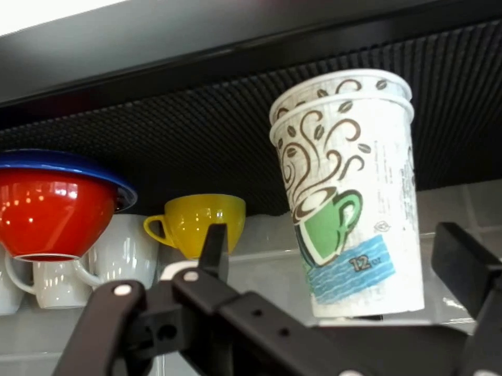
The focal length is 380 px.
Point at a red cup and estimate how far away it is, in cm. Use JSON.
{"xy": [49, 214], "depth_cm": 26.8}
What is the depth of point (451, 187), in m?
0.454
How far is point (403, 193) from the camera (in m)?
0.202
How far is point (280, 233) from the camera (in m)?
0.490
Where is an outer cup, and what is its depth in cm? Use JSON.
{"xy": [388, 199], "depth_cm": 19.7}
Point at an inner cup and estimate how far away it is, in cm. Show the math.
Location: (337, 89)
Edge pixels: (273, 103), (404, 80)
Apparent size = √((404 − 273)² + (103 − 80)²) = 133 px
Physical size ≈ 7.4 cm
Distance = focal length × physical size ÷ apparent size = 380 × 7.4 ÷ 133 = 21.1 cm
